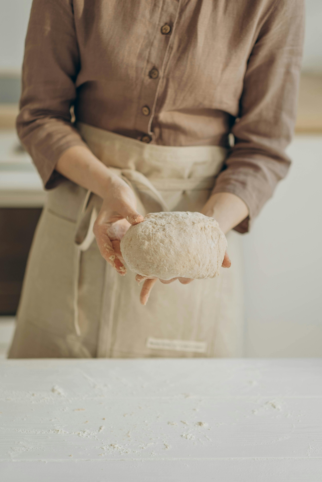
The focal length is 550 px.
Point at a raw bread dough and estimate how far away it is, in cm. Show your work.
Pixel: (174, 246)
Edges: (120, 247), (226, 246)
Span in the image = √((226 − 120)² + (247 − 246)²) = 106 px
Physical span ≈ 16.0 cm
Depth = focal length × physical span / span in the image = 550 × 16.0 / 106 = 83.0 cm
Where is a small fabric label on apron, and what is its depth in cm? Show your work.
Pixel: (176, 345)
Edges: (146, 342), (206, 347)
Span in the image = √((206 − 146)² + (347 − 342)²) = 60 px
Physical span ≈ 12.4 cm
Depth = focal length × physical span / span in the image = 550 × 12.4 / 60 = 113.7 cm
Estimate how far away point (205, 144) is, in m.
1.105
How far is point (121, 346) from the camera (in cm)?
112.6
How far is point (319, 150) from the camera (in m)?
1.528
